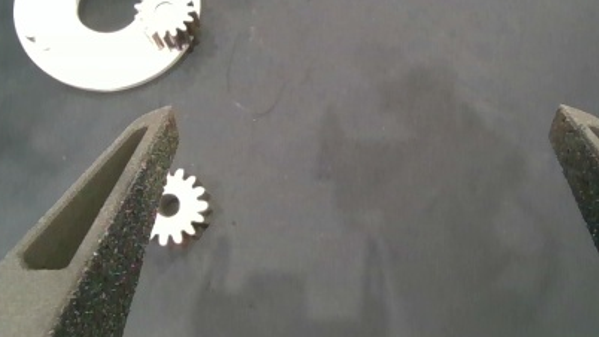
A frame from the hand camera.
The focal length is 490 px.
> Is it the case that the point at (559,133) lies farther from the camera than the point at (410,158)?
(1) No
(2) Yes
1
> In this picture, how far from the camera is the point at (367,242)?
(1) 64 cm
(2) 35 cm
2
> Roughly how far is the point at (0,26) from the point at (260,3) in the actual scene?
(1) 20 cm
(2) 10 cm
1
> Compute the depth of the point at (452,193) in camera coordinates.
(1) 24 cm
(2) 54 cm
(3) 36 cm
3
